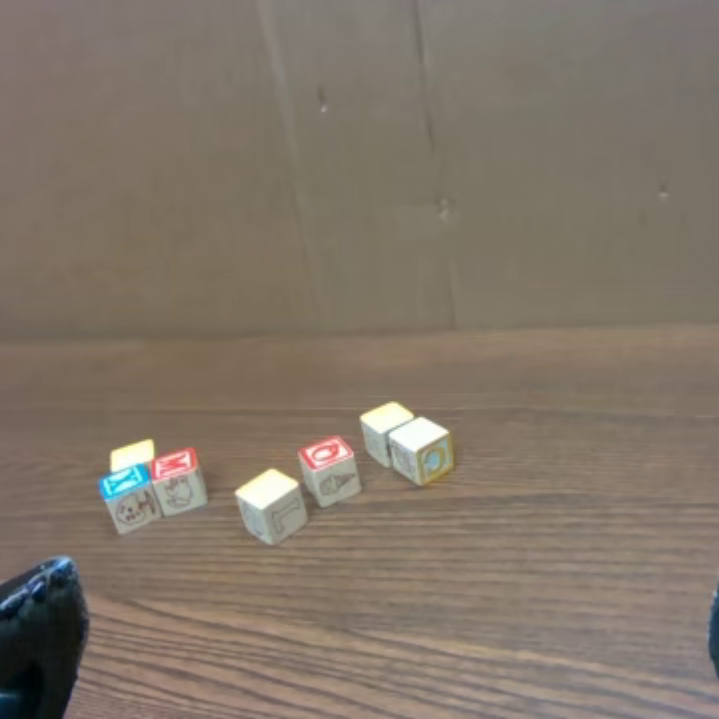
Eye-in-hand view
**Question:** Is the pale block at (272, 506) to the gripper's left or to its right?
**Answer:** Going by the photo, left.

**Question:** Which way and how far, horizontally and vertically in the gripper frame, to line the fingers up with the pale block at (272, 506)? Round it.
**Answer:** The gripper should go 7 centimetres left and 17 centimetres down.

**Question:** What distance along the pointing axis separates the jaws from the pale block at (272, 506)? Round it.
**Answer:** I'd say 24 centimetres.

